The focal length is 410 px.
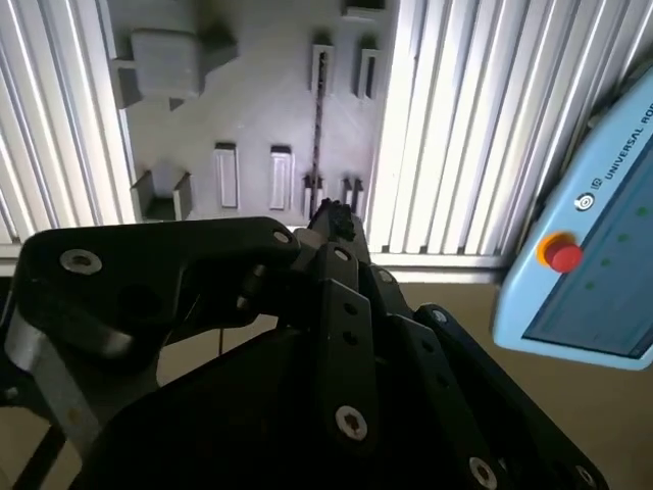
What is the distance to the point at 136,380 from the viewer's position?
6.7 cm

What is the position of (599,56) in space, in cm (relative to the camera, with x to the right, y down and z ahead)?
(22.6, -15.5, 33.0)

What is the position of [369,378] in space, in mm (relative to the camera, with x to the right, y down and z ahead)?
(8, 25, 75)

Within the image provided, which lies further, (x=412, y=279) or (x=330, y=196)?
(x=412, y=279)

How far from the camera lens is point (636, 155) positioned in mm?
337

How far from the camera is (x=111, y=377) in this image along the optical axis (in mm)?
65

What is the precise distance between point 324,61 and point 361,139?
0.244 feet

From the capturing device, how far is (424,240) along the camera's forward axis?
41.2 centimetres

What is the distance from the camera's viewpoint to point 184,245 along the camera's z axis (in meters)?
0.088

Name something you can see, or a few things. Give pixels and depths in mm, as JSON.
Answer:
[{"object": "thin dark ram stick", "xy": [317, 113], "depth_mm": 334}, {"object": "grey plastic tray", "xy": [256, 92], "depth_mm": 323}]

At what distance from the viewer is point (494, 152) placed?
366 mm

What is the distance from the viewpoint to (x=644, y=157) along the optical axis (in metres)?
0.341

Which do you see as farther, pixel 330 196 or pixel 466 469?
pixel 330 196

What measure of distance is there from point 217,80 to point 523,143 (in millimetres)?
272

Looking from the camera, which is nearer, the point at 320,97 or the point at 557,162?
the point at 320,97

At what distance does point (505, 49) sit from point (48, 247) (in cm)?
35.6

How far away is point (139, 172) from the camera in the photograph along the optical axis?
0.351m

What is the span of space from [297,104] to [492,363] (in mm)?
275
